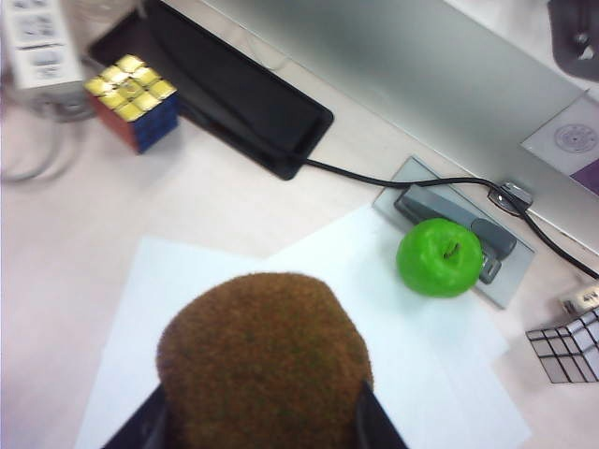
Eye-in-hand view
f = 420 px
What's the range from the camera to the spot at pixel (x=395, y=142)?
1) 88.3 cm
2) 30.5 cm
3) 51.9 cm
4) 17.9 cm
3
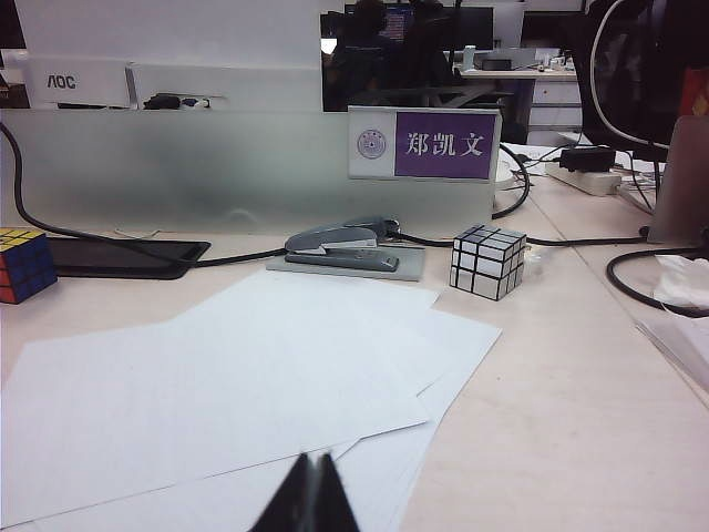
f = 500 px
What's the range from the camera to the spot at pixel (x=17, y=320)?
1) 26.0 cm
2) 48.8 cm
2
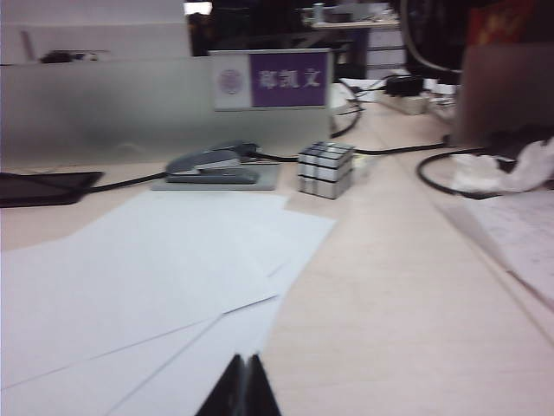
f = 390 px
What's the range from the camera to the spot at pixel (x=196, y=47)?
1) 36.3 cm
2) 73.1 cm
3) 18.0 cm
2
